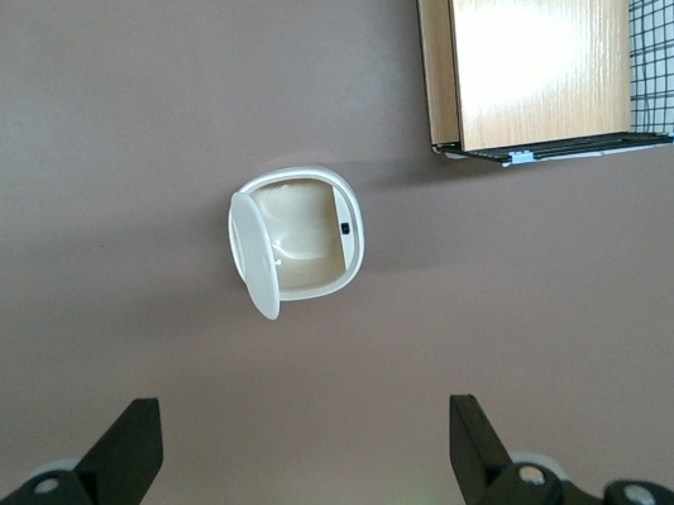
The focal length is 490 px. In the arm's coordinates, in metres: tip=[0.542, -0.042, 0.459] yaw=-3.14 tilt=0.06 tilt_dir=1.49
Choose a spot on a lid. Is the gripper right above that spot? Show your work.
Lid: at (252, 238)
Spot straight below the gripper: (334, 214)
Offset right in the picture ≈ -0.080 m
Offset up in the picture ≈ -0.020 m
Picture right, in the arm's axes = (cos(yaw), sin(yaw)) = (cos(-3.14), sin(-3.14)) = (-1.000, -0.002)
Picture up, in the arm's axes = (-sin(yaw), cos(yaw)) = (0.002, -1.000)
Move = offset right * picture right + offset up * picture up = -0.080 * (-1.000, -0.002) + (-0.020) * (0.002, -1.000) = (0.080, 0.020) m
New position = tip + move = (0.542, -0.042) + (0.080, 0.020) = (0.622, -0.022) m
Length of the move = sqrt(0.080^2 + 0.020^2) = 0.082 m
Lined up (within 0.02 m)? 0.082 >= 0.02, so no
